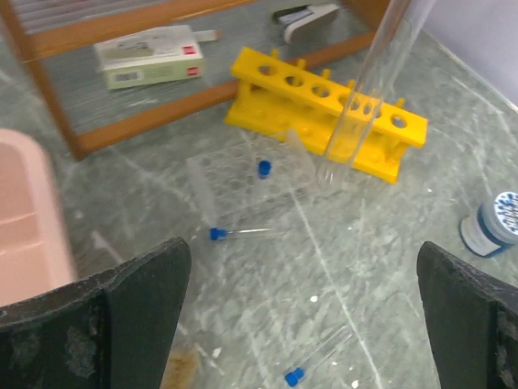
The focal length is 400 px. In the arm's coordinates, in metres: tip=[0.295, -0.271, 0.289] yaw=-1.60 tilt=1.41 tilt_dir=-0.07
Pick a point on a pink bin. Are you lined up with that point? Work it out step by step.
Pink bin: pixel (3, 261)
Where the gripper would land if lowered straight down: (243, 356)
Gap right in the image ≈ -0.230 m
Gap up in the image ≈ 0.069 m
Image right, in the arm's axes = (cos(yaw), sin(yaw)) = (cos(-1.60), sin(-1.60)) = (-0.029, -1.000)
Image up, in the arm's axes = (-sin(yaw), cos(yaw)) = (1.000, -0.029)
Move = gap right × image right + gap up × image up = -0.230 × (-0.029, -1.000) + 0.069 × (1.000, -0.029) = (0.076, 0.228) m
Goal = tip + move = (0.295, -0.271) + (0.076, 0.228) = (0.371, -0.043) m
Distance to move = √(0.076² + 0.228²) = 0.240 m
Lined up (within 0.02 m)? 0.240 ≥ 0.02, so no
